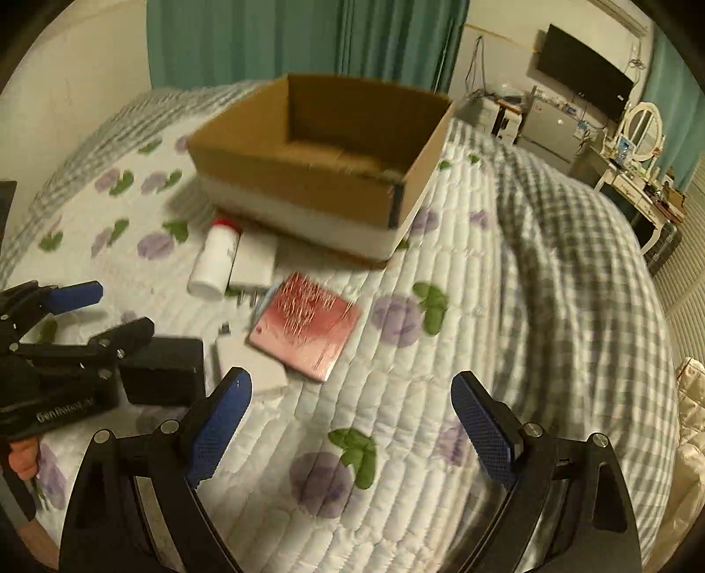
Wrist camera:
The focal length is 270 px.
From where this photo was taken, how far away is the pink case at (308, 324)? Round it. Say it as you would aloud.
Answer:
twenty centimetres
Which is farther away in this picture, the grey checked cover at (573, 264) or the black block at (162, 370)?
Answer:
the grey checked cover
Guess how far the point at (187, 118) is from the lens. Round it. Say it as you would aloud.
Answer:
thirty-six centimetres
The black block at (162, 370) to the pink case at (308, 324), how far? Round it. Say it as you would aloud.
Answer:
eleven centimetres
